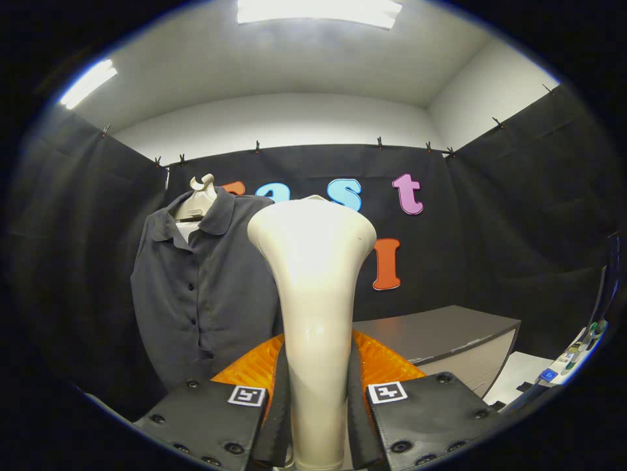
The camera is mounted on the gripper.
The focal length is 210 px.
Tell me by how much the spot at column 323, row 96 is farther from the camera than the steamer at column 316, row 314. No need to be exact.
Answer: About 201 cm.
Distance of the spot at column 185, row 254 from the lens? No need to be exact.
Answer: Looks like 48 cm.
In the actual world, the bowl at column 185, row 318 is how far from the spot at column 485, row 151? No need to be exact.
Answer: I can't find the bowl in this picture.
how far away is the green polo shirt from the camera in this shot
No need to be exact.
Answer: I can't find the green polo shirt in this picture.
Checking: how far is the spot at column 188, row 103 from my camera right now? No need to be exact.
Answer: It's 196 cm away.
